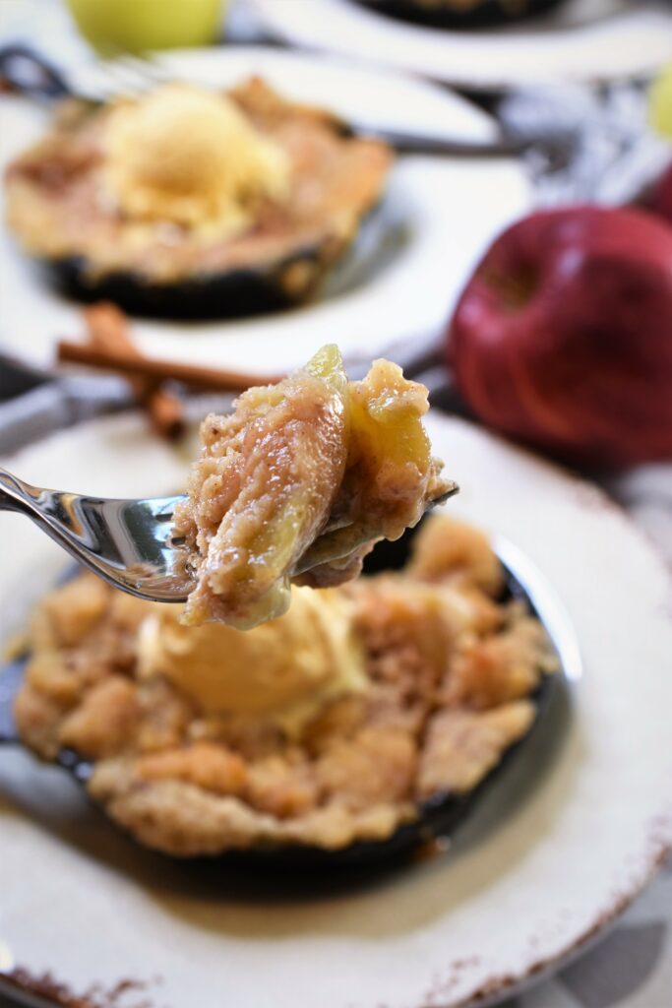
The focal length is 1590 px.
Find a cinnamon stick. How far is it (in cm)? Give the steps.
Pixel: (160, 369)
Endpoints: (57, 350), (281, 379)
Span in the image = sqrt((281 - 57)^2 + (379 - 350)^2) = 226 px
Real span: about 6.5 cm
Distance = focal length * real span / span in the image = 1590 * 6.5 / 226 = 45.7 cm
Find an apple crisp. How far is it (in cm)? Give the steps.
Pixel: (289, 702)
Endpoints: (24, 733), (551, 669)
Span in the image = sqrt((551 - 24)^2 + (733 - 669)^2) = 531 px
Real span: about 12.4 cm
Distance = focal length * real span / span in the image = 1590 * 12.4 / 531 = 37.1 cm
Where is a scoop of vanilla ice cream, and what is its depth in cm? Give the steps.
Pixel: (259, 661)
Endpoints: (140, 661), (362, 659)
Span in the image = sqrt((362 - 140)^2 + (661 - 659)^2) = 222 px
Real span: about 5.2 cm
Distance = focal length * real span / span in the image = 1590 * 5.2 / 222 = 37.2 cm
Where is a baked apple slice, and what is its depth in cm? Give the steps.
Pixel: (303, 487)
Endpoints: (184, 612), (414, 382)
Span in the image = sqrt((414 - 184)^2 + (612 - 382)^2) = 325 px
Real span: about 5.8 cm
Distance = focal length * real span / span in the image = 1590 * 5.8 / 325 = 28.4 cm
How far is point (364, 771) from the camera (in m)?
0.361
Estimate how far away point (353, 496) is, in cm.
29.2
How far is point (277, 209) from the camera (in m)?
0.543
